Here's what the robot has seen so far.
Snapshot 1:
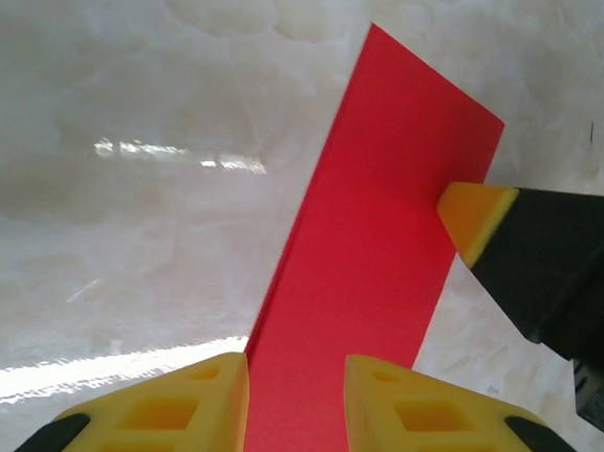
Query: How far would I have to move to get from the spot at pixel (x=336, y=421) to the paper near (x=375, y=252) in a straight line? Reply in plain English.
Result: Straight line: 8.5 centimeters.
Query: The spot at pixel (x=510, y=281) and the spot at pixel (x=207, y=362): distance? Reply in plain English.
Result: Looks like 11.0 centimeters.
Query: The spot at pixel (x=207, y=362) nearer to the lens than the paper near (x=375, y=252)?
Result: Yep.
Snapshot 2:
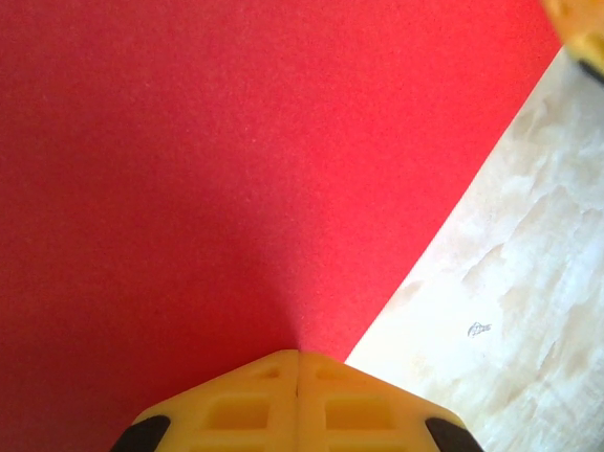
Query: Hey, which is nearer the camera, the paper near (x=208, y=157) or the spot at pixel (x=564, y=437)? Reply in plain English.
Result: The paper near (x=208, y=157) is nearer.
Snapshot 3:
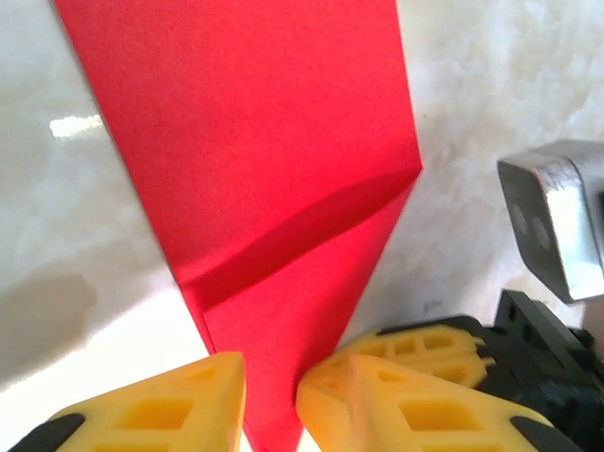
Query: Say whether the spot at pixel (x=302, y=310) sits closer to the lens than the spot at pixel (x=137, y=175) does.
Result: Nope.
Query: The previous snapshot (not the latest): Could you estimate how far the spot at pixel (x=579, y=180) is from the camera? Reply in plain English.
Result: I'd say 14.4 centimeters.
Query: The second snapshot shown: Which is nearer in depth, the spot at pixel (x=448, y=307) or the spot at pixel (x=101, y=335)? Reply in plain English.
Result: Should be the spot at pixel (x=101, y=335).
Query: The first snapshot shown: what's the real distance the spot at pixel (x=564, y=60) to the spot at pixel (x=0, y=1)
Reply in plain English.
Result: Straight line: 24.9 centimeters.
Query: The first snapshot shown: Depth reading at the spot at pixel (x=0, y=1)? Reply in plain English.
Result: I'd say 10.0 centimeters.
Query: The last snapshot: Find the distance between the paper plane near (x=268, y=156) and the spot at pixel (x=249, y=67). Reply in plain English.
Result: 2.5 centimeters
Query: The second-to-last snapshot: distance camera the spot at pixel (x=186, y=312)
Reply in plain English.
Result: 7.3 centimeters.
